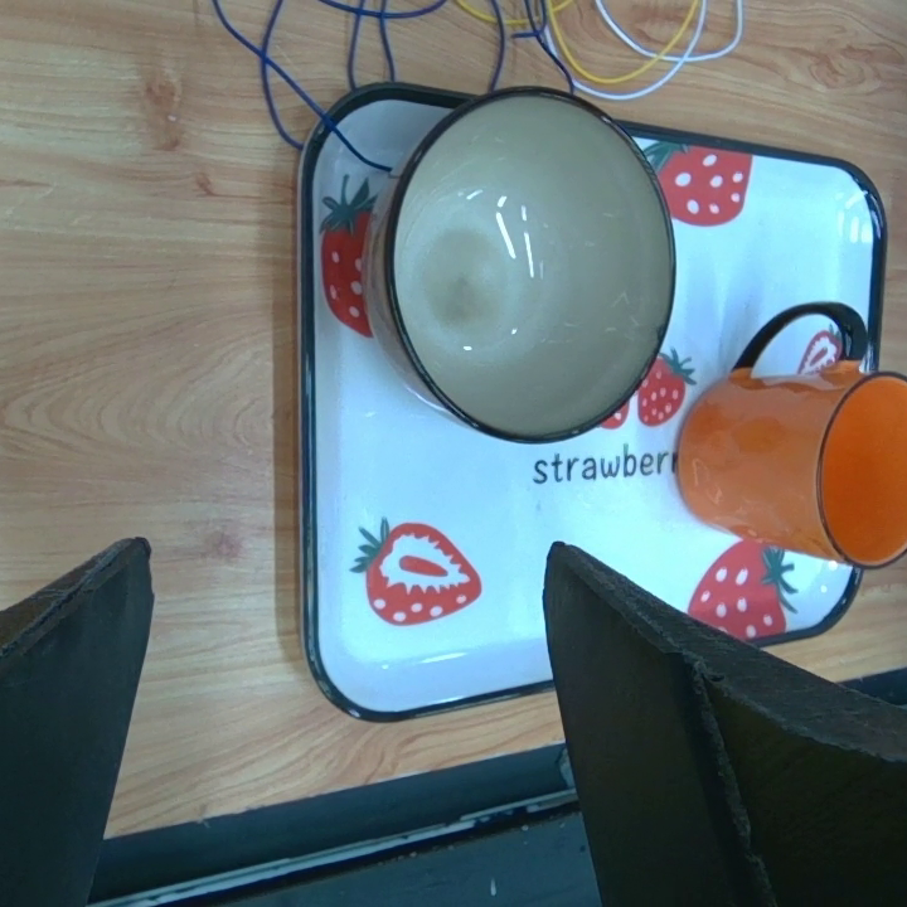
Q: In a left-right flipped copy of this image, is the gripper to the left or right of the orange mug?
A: right
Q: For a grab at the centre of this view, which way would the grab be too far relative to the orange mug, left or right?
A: left
